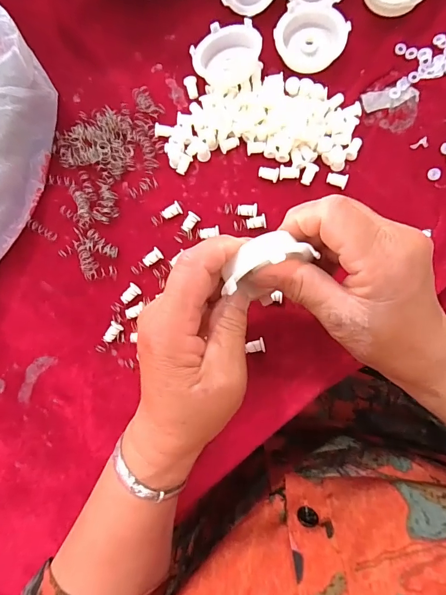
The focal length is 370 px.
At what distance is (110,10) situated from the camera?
0.351 m

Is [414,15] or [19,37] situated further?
[414,15]

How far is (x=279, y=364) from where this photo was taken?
0.292m

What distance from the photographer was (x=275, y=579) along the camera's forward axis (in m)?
0.195

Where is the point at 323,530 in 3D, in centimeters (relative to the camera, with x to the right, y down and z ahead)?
(5.8, 13.4, 21.2)

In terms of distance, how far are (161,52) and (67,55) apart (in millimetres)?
89

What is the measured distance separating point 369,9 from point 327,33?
4.3 centimetres

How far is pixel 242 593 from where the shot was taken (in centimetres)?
20.1

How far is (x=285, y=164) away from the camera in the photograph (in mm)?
307

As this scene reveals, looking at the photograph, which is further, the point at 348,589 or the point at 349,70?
the point at 349,70

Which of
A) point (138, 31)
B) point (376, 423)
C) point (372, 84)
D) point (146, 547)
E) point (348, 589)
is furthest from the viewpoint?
point (376, 423)

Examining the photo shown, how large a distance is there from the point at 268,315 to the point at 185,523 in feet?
0.835

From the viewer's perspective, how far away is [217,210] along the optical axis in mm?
310

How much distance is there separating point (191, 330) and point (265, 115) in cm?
21.4

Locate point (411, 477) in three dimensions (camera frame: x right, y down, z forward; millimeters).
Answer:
(145, 139, 284)

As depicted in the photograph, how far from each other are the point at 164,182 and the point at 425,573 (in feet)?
1.030

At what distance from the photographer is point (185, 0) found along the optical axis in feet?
1.106

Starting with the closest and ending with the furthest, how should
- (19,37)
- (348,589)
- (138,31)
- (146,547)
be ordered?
(348,589) → (146,547) → (19,37) → (138,31)

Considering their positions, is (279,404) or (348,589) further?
(279,404)

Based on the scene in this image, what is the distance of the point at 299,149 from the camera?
0.306 meters

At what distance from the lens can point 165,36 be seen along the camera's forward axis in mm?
340

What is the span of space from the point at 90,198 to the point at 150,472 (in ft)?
0.740

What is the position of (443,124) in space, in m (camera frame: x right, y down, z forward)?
(0.182, -0.142, 0.303)
